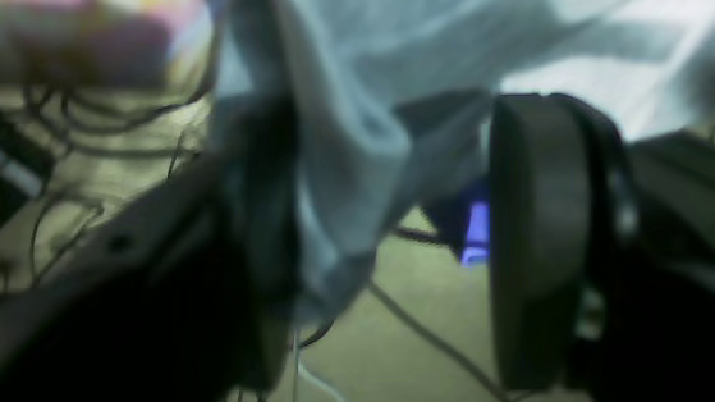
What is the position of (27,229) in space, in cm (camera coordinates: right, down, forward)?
(-41.6, 3.6, 92.7)

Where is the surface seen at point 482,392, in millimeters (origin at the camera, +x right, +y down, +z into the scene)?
(241, 363, 1312)

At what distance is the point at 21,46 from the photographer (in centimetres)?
12.6

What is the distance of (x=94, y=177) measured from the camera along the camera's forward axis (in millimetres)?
929

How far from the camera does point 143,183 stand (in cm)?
95.1

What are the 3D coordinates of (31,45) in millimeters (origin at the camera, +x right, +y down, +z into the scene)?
(-56, -27, 126)

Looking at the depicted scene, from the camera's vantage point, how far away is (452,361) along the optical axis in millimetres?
1271

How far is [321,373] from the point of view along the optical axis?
122.4 centimetres

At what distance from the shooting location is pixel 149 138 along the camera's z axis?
0.931 meters

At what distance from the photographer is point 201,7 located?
0.423ft

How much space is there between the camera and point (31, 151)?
89.9 centimetres

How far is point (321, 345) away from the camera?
120.1 cm
